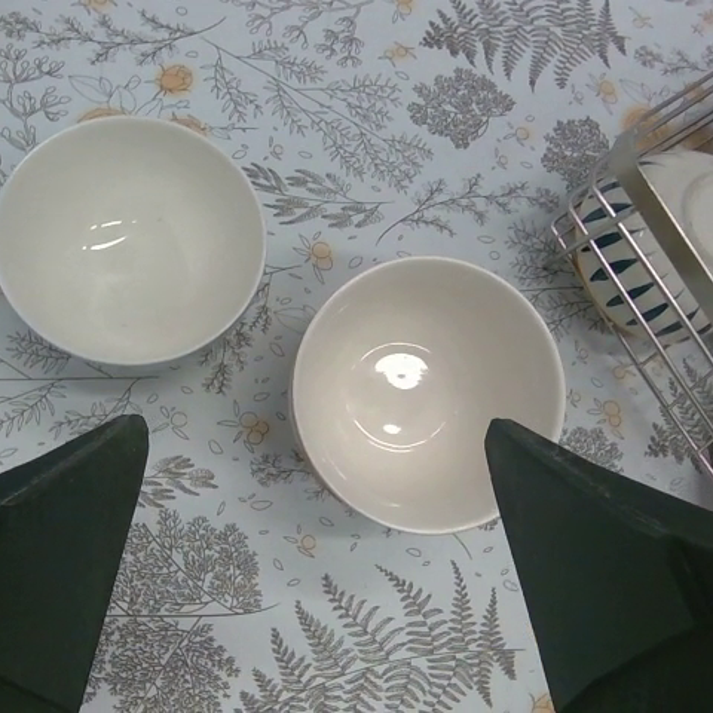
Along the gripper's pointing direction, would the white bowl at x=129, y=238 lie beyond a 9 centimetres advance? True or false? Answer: true
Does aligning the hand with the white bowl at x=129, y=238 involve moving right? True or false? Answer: false
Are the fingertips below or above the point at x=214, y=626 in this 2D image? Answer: above
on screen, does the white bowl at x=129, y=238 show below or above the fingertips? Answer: above
